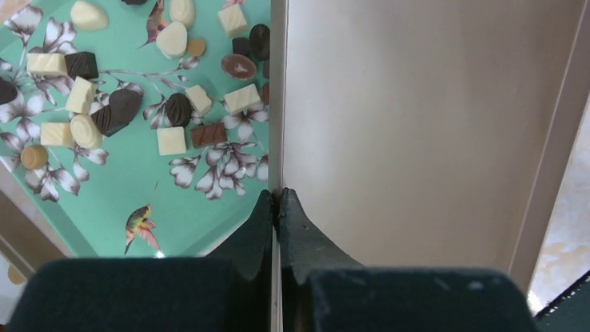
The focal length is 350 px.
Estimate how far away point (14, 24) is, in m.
0.350
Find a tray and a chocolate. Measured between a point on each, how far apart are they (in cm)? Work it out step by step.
Tray: pixel (93, 185), depth ≈ 36.3 cm
Chocolate: pixel (209, 134), depth ≈ 35.0 cm
Gap across the image ≈ 13.6 cm
Depth gap = 36.3 − 35.0 = 1.3 cm
Total distance = √(gap across the image² + depth gap²) = √(13.6² + 1.3²) = 13.7 cm
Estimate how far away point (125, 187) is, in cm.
36.3
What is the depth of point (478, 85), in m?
0.185
